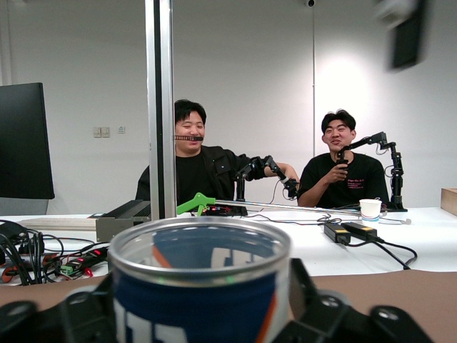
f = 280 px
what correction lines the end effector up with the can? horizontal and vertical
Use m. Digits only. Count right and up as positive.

[-0.001, 0.033]

